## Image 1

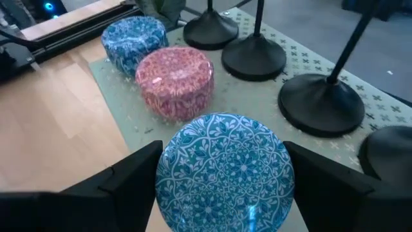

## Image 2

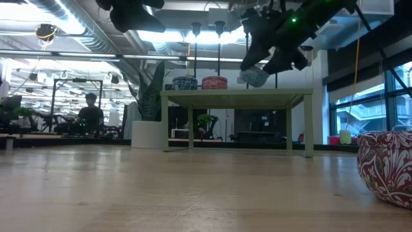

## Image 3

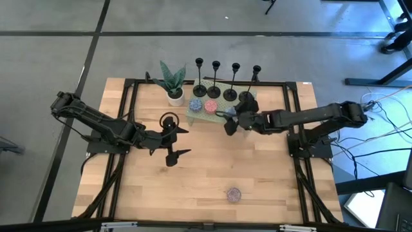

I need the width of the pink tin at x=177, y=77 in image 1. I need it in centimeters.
Approx. 5.8 centimeters.
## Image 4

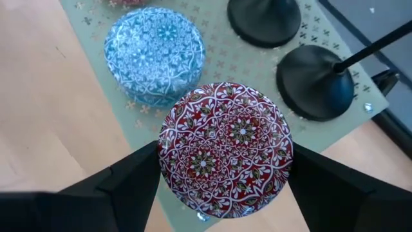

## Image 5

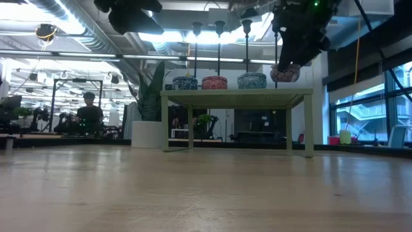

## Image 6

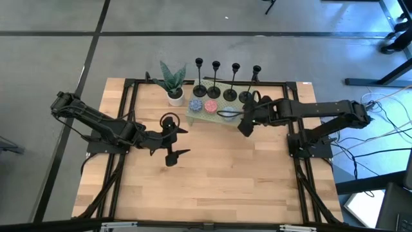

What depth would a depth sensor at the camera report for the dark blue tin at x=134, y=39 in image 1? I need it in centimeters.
Approx. 19.1 centimeters.
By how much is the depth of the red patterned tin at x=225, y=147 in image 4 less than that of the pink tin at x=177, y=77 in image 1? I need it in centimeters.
6.5 centimeters.
